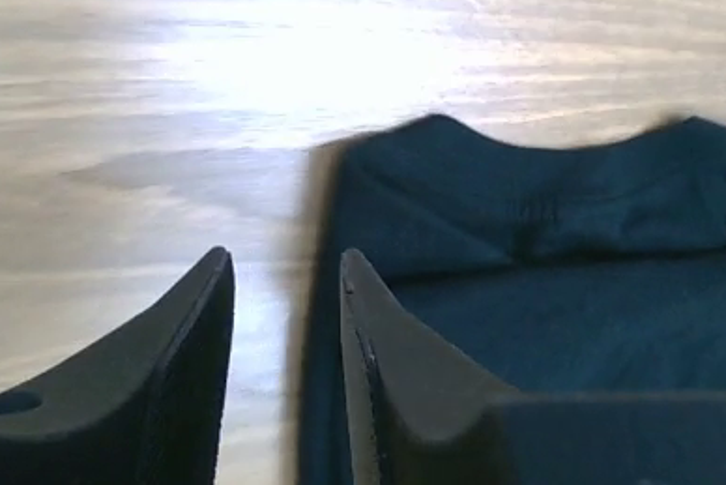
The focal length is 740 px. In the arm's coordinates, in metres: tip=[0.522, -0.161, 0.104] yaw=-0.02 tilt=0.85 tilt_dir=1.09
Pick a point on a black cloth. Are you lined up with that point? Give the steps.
Black cloth: at (648, 261)
Spot straight below the gripper: (176, 203)
Offset right in the picture ≈ 0.191 m
Offset up in the picture ≈ -0.037 m
Picture right, in the arm's axes = (cos(yaw), sin(yaw)) = (cos(-0.02), sin(-0.02)) = (1.000, -0.020)
Picture up, in the arm's axes = (-sin(yaw), cos(yaw)) = (0.020, 1.000)
Move = offset right · picture right + offset up · picture up = 0.191 · (1.000, -0.020) + (-0.037) · (0.020, 1.000) = (0.190, -0.041) m
Target = tip + move = (0.522, -0.161) + (0.190, -0.041) = (0.712, -0.202) m
Distance to move = √(0.190² + (-0.041)²) = 0.194 m
Lined up (within 0.02 m)? 0.194 ≥ 0.02, so no
